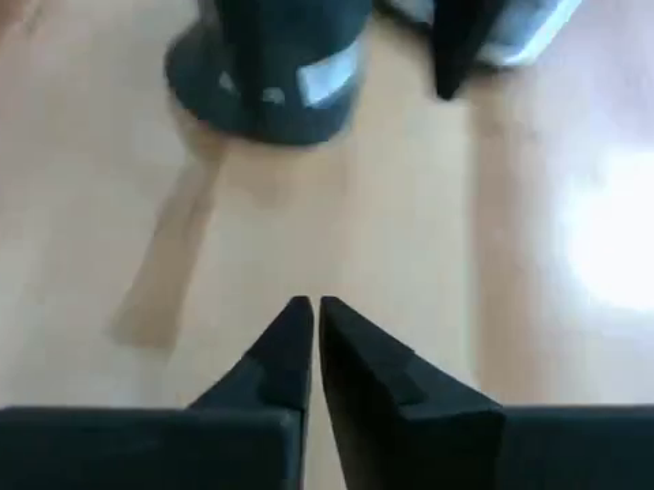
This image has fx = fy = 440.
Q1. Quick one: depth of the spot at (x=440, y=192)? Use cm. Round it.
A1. Maybe 18 centimeters.

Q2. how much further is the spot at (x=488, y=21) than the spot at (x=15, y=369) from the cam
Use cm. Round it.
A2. I'd say 2 centimeters.

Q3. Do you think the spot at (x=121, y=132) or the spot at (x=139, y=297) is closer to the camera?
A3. the spot at (x=139, y=297)

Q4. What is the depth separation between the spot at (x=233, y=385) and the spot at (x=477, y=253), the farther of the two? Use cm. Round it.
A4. 11 centimeters.

